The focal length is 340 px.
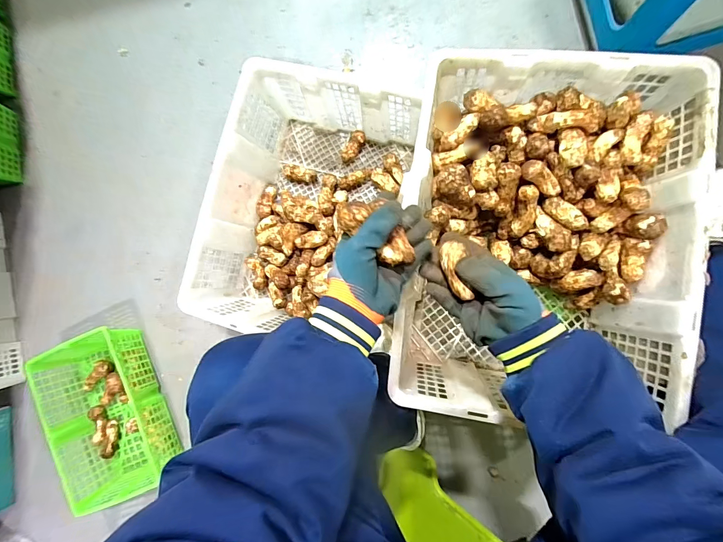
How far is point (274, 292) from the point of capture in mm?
699

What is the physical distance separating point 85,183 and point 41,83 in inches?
11.11

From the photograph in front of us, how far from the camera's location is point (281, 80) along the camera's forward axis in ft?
2.047

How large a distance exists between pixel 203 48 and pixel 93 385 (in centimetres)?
83.8

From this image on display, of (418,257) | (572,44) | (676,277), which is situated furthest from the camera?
(572,44)

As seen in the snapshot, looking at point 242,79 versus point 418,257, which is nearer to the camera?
point 418,257

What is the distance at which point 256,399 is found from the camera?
0.253m

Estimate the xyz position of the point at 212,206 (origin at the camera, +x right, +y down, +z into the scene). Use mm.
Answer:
(-264, -113, 599)

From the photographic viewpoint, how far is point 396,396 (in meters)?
0.439

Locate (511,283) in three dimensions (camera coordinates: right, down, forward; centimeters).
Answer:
(15.1, 1.3, 34.1)

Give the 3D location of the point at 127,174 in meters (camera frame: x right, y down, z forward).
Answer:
(-0.555, -0.229, 0.802)

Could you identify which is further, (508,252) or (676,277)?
(508,252)

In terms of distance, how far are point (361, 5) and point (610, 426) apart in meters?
0.863

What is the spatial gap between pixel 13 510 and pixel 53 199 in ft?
2.642

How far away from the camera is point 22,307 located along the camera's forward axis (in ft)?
2.828

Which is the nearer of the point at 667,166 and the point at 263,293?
the point at 667,166

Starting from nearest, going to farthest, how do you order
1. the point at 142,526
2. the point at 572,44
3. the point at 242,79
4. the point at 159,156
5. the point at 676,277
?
the point at 142,526 → the point at 676,277 → the point at 242,79 → the point at 572,44 → the point at 159,156

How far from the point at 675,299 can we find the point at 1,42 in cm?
148.8

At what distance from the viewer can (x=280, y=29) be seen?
75.5 cm

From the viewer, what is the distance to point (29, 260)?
84.9cm

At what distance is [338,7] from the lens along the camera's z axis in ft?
2.435

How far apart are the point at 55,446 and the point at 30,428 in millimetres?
273

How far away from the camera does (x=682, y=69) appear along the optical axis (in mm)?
414
